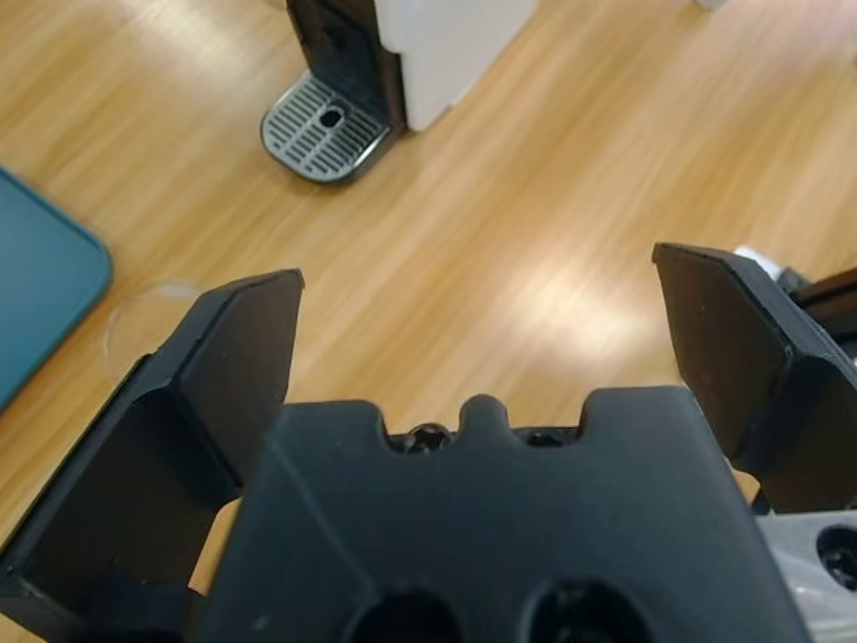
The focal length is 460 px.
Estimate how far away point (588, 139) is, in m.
0.399
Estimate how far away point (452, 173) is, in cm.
38.0
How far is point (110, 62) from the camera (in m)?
0.374
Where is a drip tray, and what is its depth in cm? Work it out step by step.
Pixel: (318, 133)
Edge pixels: (275, 103), (366, 164)
Size in pixels = sqrt((366 - 275)^2 + (164 - 103)^2) = 110 px
Physical size ≈ 8.4 cm
Distance = focal length * physical size / size in pixels = 460 * 8.4 / 110 = 35.1 cm
